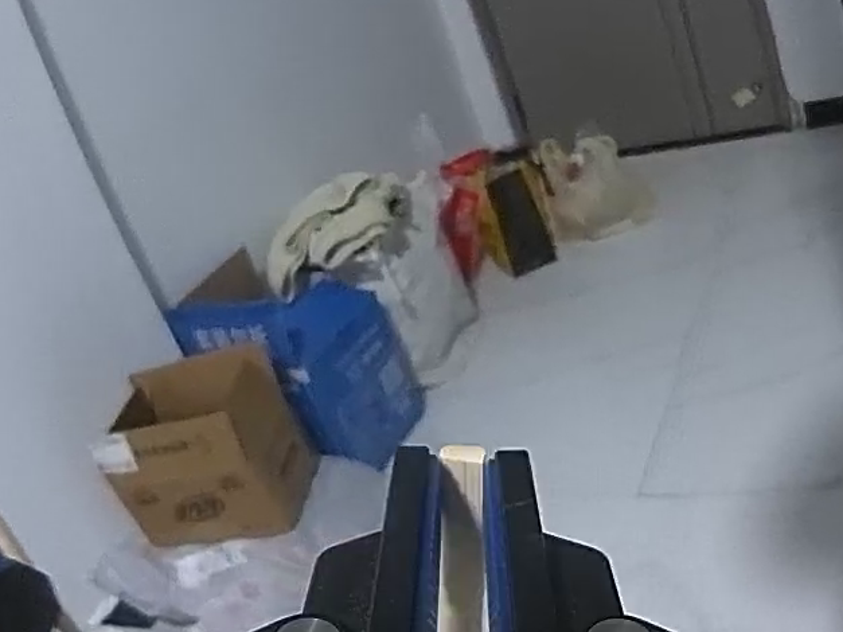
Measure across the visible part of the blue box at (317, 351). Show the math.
Actual size ≈ 46.3 cm
Edge pixels: (210, 274), (415, 422)
Size in the image = √((415 - 210)² + (422 - 274)²) = 253 px
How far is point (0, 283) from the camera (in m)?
1.08
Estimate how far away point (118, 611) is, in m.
1.13
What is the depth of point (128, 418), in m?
1.17
